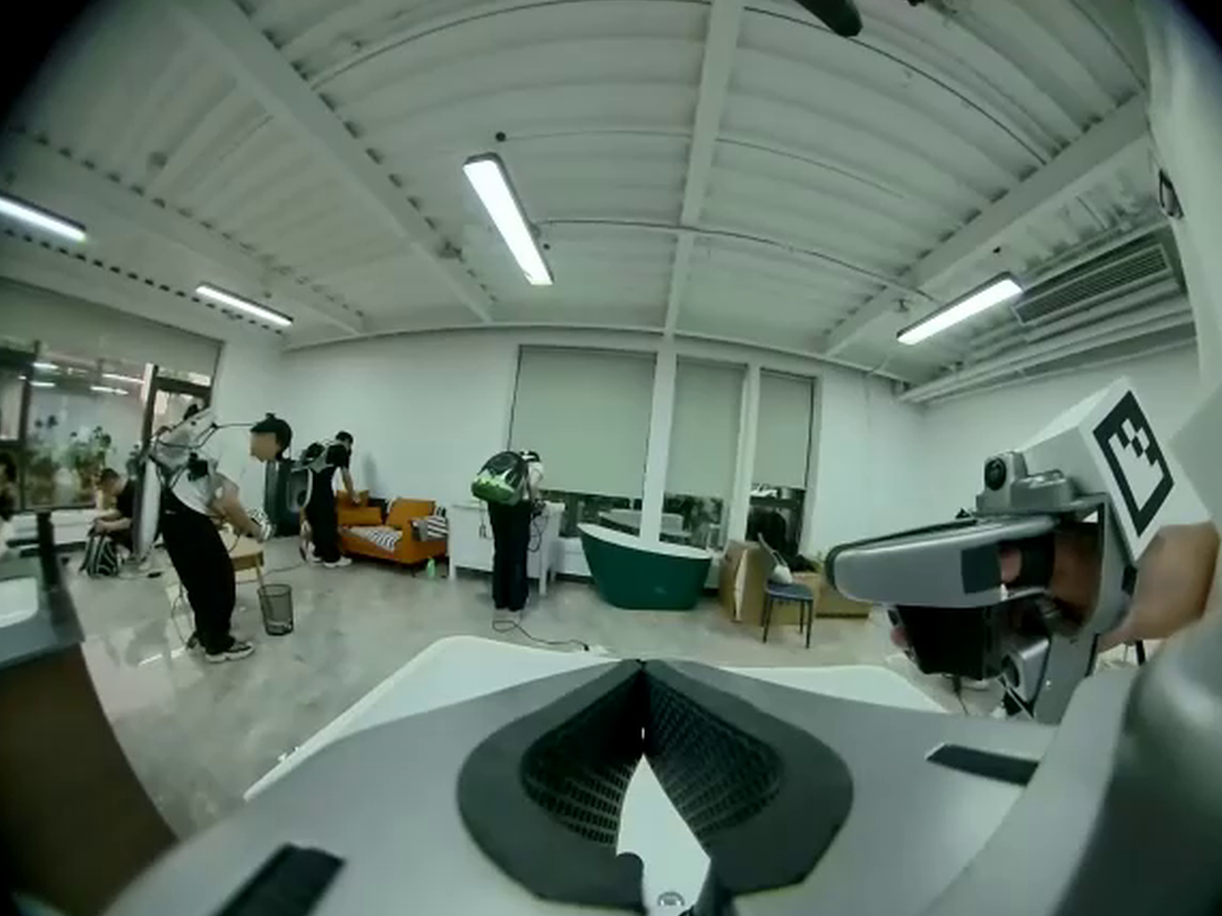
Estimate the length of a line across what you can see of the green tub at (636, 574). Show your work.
Real span ~ 104.5 cm
Edge pixels: (586, 561), (703, 588)
Apparent span = sqrt((703 - 586)**2 + (588 - 561)**2) = 120 px
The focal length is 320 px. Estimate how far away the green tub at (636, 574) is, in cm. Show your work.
Depth = focal length * real span / apparent span = 320 * 104.5 / 120 = 278.7 cm
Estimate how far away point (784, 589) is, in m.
2.251
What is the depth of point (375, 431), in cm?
321.1
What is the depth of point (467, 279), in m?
2.310
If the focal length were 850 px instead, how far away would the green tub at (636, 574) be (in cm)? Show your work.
Depth = focal length * real span / apparent span = 850 * 104.5 / 120 = 740.2 cm
